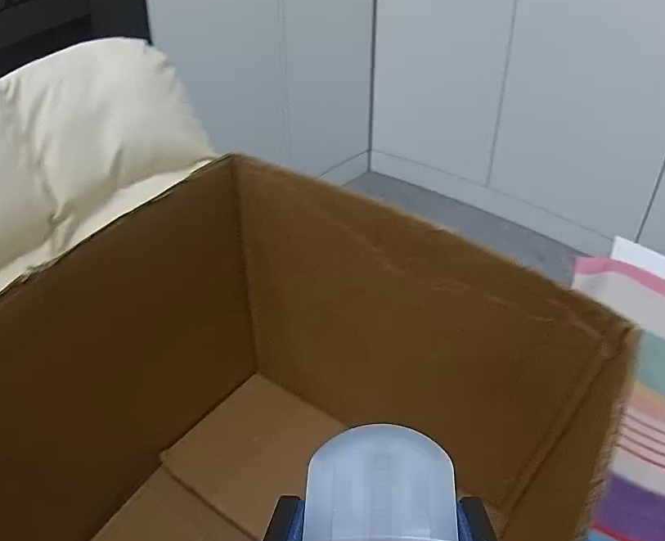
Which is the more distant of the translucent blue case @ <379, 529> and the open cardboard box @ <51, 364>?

The open cardboard box.

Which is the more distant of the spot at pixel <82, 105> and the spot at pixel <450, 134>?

The spot at pixel <450, 134>.

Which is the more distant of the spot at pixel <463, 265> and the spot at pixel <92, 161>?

The spot at pixel <92, 161>.

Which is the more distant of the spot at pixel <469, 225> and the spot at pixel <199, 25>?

The spot at pixel <469, 225>.

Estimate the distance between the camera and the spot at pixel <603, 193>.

Roughly 47.9 inches.

